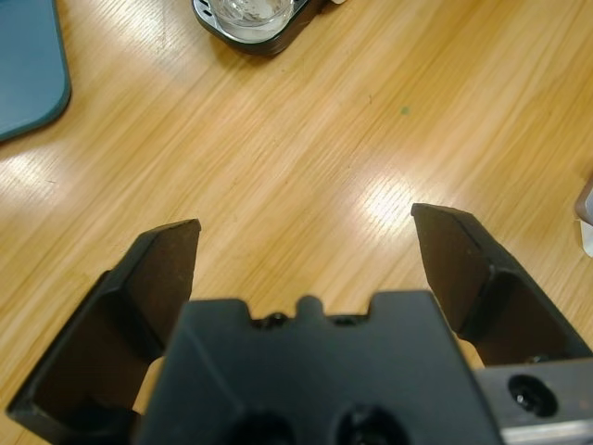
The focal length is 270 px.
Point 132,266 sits 7.8 centimeters from the camera.
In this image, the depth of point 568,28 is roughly 25.6 centimeters.
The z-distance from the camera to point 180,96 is 23.6 centimeters.
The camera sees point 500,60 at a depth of 24.9 centimeters.
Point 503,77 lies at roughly 24.7 centimeters from the camera.
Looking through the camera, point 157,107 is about 23.4 centimeters away.
